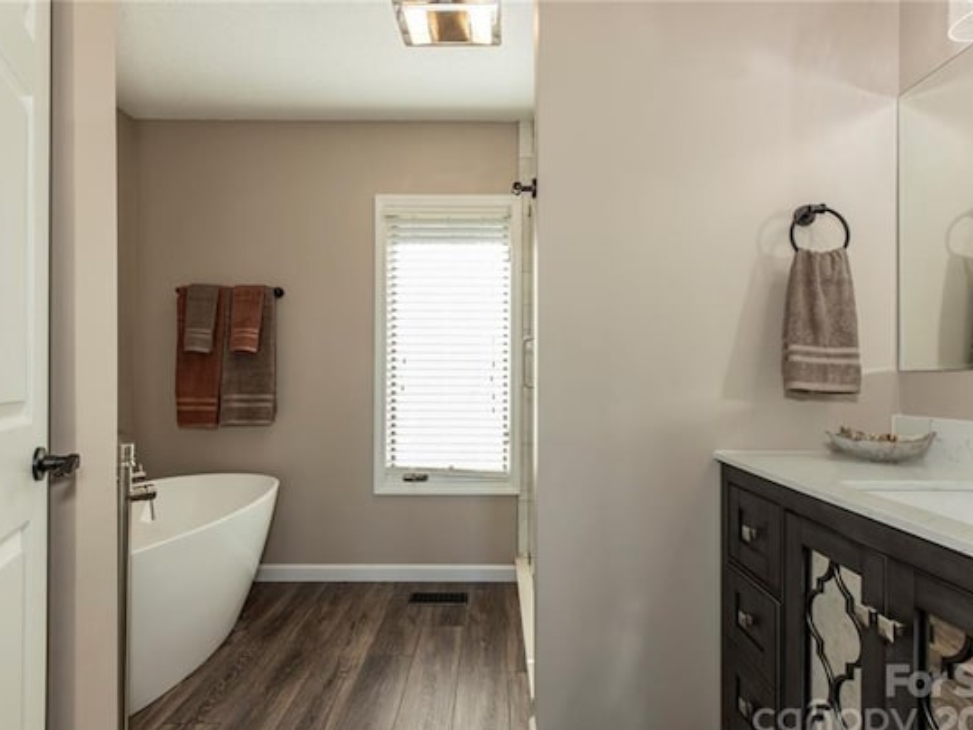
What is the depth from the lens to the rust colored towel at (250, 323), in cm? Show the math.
Edge pixels: (249, 284), (245, 353)
Physical span across the view ≈ 36.4 cm
Span in pixels = √((249 - 245)² + (353 - 284)²) = 69 px
Focal length ≈ 640 px
Distance from the camera = focal length × physical span / span in pixels = 640 × 36.4 / 69 = 337.6 cm
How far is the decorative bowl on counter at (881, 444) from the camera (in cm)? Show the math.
Edge pixels: (826, 441), (930, 447)
Physical span across the view ≈ 27.4 cm
Span in pixels = √((930 - 826)² + (447 - 441)²) = 104 px
Distance from the camera = focal length × physical span / span in pixels = 640 × 27.4 / 104 = 168.6 cm
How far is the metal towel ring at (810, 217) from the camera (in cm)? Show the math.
Edge pixels: (788, 229), (850, 229)
Physical span across the view ≈ 18.1 cm
Span in pixels = 850 - 788 = 62 px
Distance from the camera = focal length × physical span / span in pixels = 640 × 18.1 / 62 = 186.8 cm
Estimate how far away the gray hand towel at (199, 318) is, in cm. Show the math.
Edge pixels: (203, 284), (196, 352)
Physical span across the view ≈ 36.7 cm
Span in pixels = √((203 - 196)² + (352 - 284)²) = 68 px
Distance from the camera = focal length × physical span / span in pixels = 640 × 36.7 / 68 = 345.4 cm
